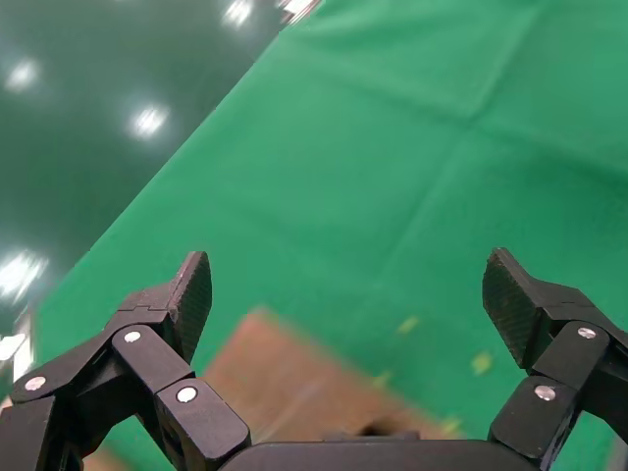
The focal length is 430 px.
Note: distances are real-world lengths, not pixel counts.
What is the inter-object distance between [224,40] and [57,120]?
25.7 centimetres

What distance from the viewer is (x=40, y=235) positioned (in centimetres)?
52.1

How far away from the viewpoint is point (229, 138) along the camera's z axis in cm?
55.6

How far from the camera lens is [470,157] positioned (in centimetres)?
52.0

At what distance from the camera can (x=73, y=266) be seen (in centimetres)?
50.2

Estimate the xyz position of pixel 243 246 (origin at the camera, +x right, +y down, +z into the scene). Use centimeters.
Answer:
(-8.1, 1.3, 49.6)

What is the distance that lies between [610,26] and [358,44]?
346mm

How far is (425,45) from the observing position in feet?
1.973

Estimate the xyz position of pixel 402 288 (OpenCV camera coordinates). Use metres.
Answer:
(0.096, 0.058, 0.461)

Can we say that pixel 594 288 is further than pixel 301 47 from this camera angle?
No

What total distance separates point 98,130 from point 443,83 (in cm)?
46.7

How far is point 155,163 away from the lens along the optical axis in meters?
0.549

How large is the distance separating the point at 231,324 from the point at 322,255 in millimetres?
125

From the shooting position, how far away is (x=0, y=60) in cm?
63.7

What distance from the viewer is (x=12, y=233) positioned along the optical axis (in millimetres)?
524

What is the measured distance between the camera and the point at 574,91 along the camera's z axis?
0.544 meters

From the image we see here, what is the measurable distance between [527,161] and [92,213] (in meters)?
0.534

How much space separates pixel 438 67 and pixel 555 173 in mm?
212

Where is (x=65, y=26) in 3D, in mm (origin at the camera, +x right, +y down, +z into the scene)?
(-381, -321, 656)
